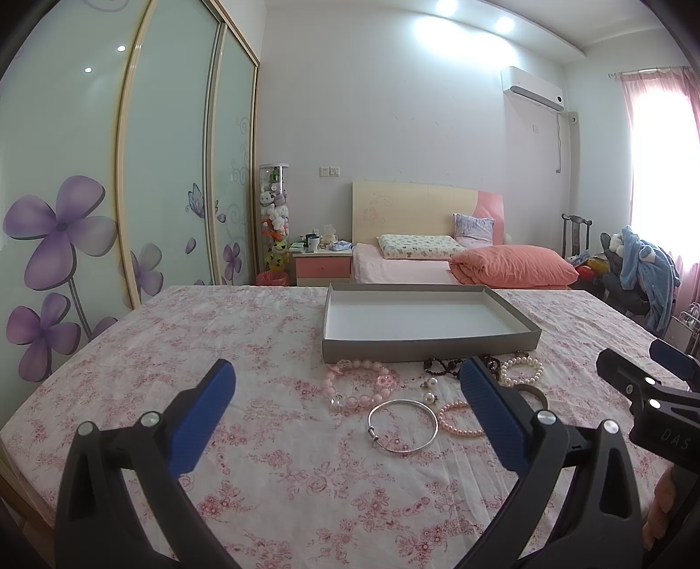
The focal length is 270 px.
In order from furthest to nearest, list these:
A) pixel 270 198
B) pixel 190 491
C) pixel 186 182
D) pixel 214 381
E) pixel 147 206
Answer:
pixel 270 198 → pixel 186 182 → pixel 147 206 → pixel 190 491 → pixel 214 381

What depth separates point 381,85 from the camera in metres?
1.98

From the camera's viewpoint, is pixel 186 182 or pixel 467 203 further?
pixel 467 203

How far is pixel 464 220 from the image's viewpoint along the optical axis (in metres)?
2.21

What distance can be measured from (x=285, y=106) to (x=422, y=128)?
1251mm

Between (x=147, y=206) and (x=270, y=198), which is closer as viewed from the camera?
(x=147, y=206)

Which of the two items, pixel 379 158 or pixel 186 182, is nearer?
pixel 186 182

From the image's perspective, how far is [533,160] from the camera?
7.245 feet

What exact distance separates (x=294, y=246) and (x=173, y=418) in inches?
85.44

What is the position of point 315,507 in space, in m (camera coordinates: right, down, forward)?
(-0.025, 0.166, 0.150)

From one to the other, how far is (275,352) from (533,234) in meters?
3.07

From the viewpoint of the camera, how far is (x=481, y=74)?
1.91 meters

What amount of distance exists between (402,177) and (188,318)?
2.24 m

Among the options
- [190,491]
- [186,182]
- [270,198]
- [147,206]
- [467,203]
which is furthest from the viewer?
[467,203]

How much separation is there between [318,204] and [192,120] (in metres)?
1.36

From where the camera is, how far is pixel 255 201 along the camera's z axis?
2.27m

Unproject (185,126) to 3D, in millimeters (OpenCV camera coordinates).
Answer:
(-861, -831, 1049)

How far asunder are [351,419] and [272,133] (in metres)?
2.46

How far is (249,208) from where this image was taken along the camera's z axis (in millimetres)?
2182

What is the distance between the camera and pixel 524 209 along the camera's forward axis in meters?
2.38

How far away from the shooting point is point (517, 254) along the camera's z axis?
4.260 ft

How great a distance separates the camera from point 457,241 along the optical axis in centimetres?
220.6

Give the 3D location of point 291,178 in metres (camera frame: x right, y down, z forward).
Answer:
(-0.519, -0.931, 2.230)
